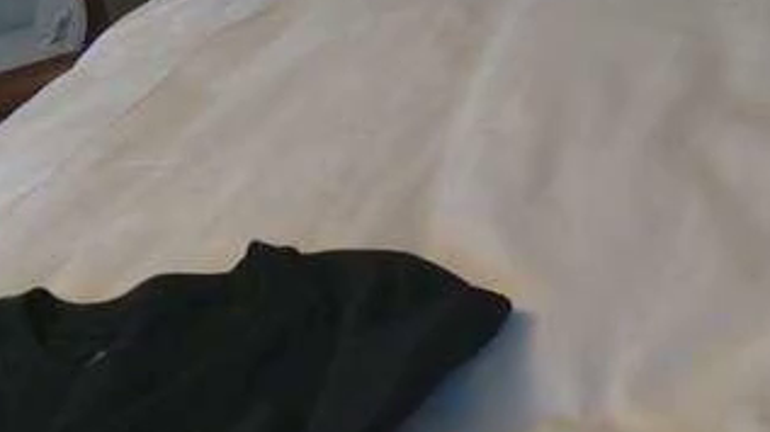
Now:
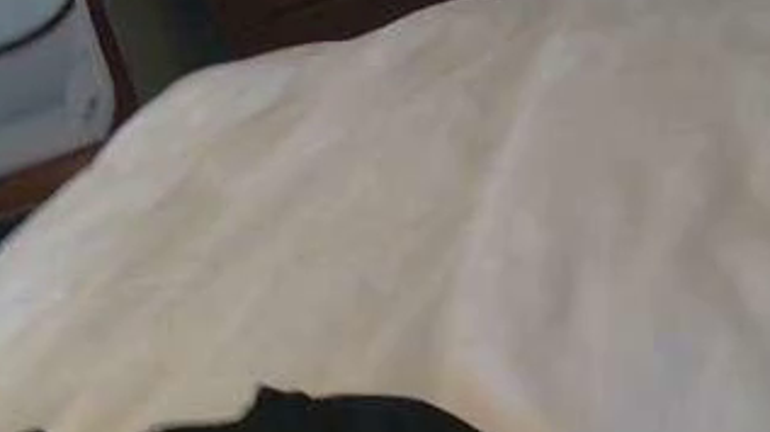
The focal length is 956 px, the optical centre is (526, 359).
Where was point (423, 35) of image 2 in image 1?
out of view
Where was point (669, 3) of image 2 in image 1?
out of view
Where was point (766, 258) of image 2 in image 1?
[738, 138]
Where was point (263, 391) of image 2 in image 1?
[255, 245]
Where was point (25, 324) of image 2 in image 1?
[11, 201]
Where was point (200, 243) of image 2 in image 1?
[187, 131]
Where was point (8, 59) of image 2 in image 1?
out of view
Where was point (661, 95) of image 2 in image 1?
[644, 2]
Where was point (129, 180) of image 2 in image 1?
[112, 79]
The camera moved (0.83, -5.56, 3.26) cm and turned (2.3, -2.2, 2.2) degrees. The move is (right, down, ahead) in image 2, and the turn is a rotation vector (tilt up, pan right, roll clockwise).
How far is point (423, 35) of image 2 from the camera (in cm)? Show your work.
Match in image 1: out of view, so can't triangulate
Estimated depth: about 121.2 cm
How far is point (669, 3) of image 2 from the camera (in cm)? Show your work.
Match in image 1: out of view, so can't triangulate
Estimated depth: about 97.2 cm
